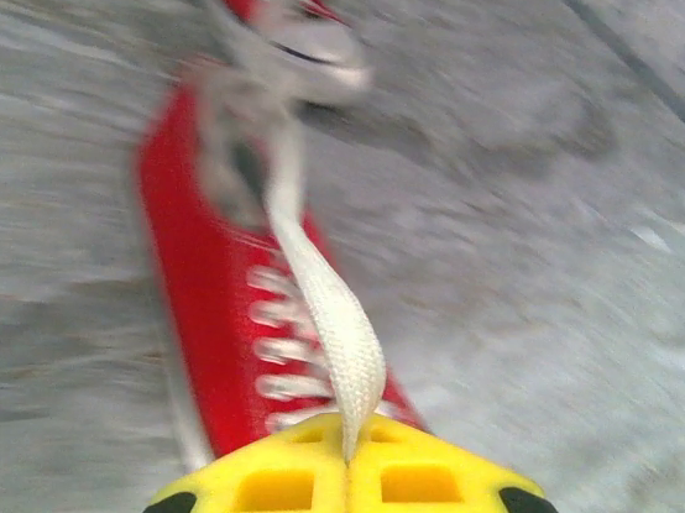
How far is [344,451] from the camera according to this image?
7.3 centimetres

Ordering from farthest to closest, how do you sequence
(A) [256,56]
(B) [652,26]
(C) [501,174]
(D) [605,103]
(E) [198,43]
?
(B) [652,26]
(D) [605,103]
(C) [501,174]
(E) [198,43]
(A) [256,56]

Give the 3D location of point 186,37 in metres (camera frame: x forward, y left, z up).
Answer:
(0.332, 0.108, 0.152)

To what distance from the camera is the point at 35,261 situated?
21.7 cm

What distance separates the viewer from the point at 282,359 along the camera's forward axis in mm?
196

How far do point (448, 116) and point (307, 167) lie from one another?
0.150m

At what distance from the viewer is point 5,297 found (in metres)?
0.204

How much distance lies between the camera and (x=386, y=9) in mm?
452

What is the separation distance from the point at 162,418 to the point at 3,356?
0.225 feet

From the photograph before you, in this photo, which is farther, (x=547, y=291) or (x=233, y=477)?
(x=547, y=291)

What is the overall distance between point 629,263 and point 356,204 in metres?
0.232

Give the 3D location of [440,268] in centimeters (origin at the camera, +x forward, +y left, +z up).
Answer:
(30.5, -6.1, -0.8)

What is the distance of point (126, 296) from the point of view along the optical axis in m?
0.224

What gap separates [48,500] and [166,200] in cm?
12.3

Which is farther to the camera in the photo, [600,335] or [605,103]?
[605,103]

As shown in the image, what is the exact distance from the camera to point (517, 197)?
0.374 m

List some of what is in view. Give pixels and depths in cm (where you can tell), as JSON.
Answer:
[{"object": "flat white lace", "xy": [336, 331]}, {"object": "shoe", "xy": [212, 318], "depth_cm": 19.4}]

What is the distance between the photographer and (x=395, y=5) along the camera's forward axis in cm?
46.3
